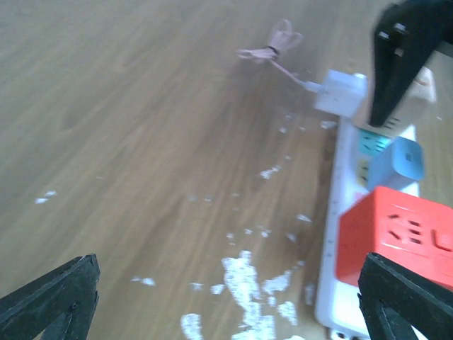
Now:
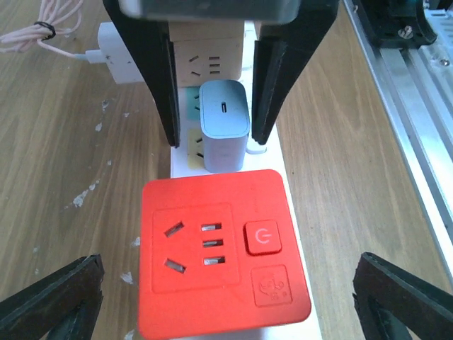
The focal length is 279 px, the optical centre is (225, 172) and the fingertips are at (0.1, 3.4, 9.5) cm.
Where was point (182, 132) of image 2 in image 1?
[354, 158]
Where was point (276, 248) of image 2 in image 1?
[450, 248]
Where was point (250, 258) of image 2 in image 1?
[436, 248]
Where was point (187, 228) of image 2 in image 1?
[400, 219]
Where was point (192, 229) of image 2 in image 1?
[403, 221]
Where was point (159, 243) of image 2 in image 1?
[385, 220]
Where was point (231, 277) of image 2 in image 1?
[424, 252]
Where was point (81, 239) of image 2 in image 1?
[265, 200]
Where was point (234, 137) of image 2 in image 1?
[412, 178]
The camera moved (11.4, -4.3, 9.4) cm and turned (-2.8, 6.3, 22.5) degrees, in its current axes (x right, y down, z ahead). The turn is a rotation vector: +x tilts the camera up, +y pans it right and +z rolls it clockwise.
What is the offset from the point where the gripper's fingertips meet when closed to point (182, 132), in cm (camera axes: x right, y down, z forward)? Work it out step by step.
Same point in image 1: (354, 158)
Lens distortion: small
Without the rotation = (354, 158) rotated by (2.8, -6.3, -22.5) degrees = (303, 105)
Parallax in x = 303 - 182 = 121 px
Pixels from centre = 303 - 225 = 78 px
Depth = (focal length * move right - pixels from centre * move ahead) / parallax = (279 * 11.4 - 78 * 9.4) / 121 = (3180.6 - 733.2) / 121 = 2447.4 / 121 = 20.2 cm
Right of the camera = (x - centre x) * depth / focal length = (182 - 225) * 20.2 / 279 = -3.1 cm
Down from the camera = (y - centre y) * depth / focal length = (132 - 172) * 20.2 / 279 = -2.9 cm
Offset = (right, down, depth) - fingertips = (-3.1, -2.9, 20.2) - (0.1, 3.4, 9.5) = (-3.2, -6.3, 10.7) cm
Between the fingers? no
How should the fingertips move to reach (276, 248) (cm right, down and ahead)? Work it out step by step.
Same point in image 1: (450, 248)
Lens distortion: small
Without the rotation = (450, 248) rotated by (2.8, -6.3, -22.5) degrees = (411, 150)
Parallax in x = 411 - 276 = 135 px
Pixels from centre = 411 - 225 = 186 px
Depth = (focal length * move right - pixels from centre * move ahead) / parallax = (279 * 11.4 - 186 * 9.4) / 135 = (3180.6 - 1748.4) / 135 = 1432.2 / 135 = 10.6 cm
Right of the camera = (x - centre x) * depth / focal length = (276 - 225) * 10.6 / 279 = 1.9 cm
Down from the camera = (y - centre y) * depth / focal length = (248 - 172) * 10.6 / 279 = 2.9 cm
Offset = (right, down, depth) - fingertips = (1.9, 2.9, 10.6) - (0.1, 3.4, 9.5) = (1.8, -0.5, 1.1) cm
Between the fingers? maybe
